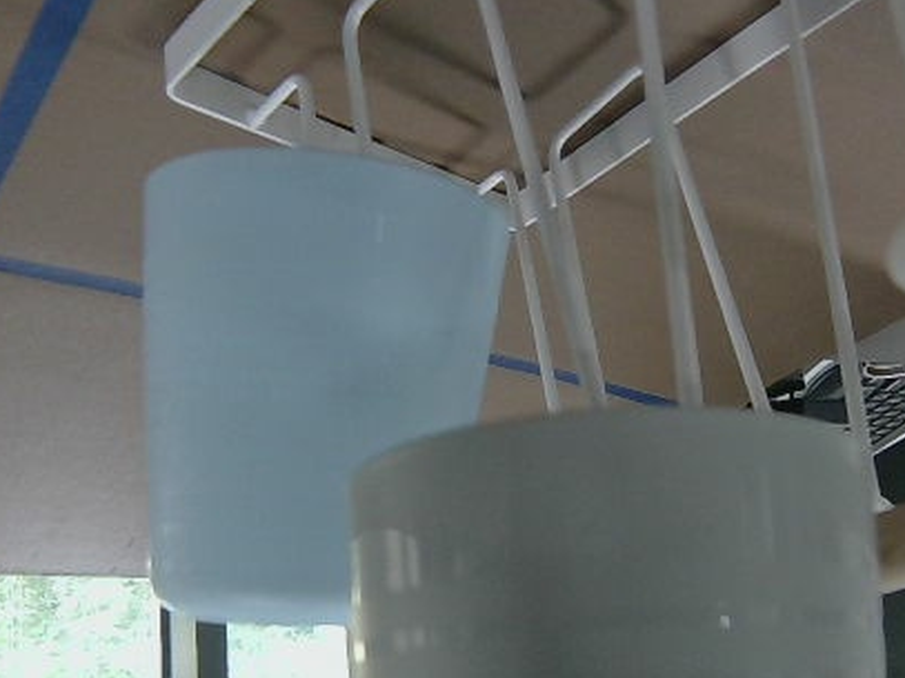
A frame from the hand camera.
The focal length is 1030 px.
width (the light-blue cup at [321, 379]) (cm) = 6
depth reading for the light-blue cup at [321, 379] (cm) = 18
